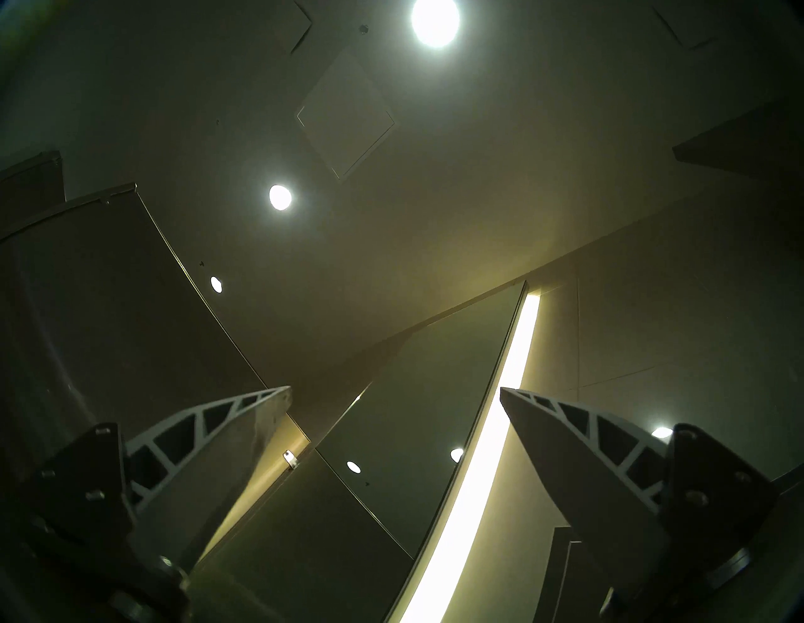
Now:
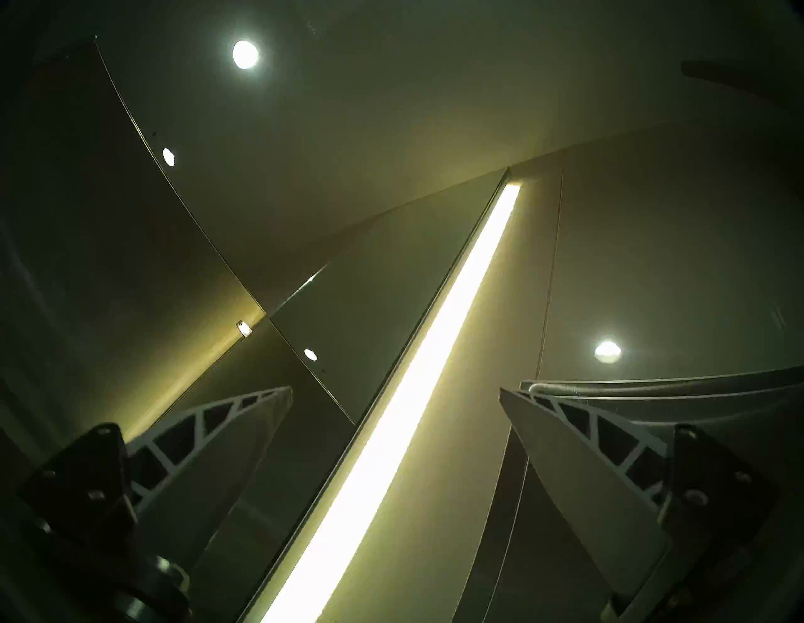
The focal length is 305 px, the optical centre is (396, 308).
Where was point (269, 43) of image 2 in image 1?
[300, 186]
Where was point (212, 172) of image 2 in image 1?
[257, 297]
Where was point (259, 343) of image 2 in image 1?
[306, 475]
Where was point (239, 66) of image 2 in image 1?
[276, 207]
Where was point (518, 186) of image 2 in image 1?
[538, 296]
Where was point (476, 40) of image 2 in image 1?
[478, 166]
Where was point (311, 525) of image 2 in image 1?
out of view
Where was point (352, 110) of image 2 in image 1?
[378, 239]
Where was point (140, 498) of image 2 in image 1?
on the gripper
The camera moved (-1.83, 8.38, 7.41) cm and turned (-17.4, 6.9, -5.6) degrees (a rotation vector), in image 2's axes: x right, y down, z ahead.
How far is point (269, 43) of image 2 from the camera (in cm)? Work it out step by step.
Same point in image 1: (300, 186)
Lens distortion: too large to triangulate
Depth by eye ≈ 139.1 cm
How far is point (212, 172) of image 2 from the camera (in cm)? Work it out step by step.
Same point in image 1: (257, 297)
Lens distortion: too large to triangulate
Depth by eye ≈ 219.8 cm
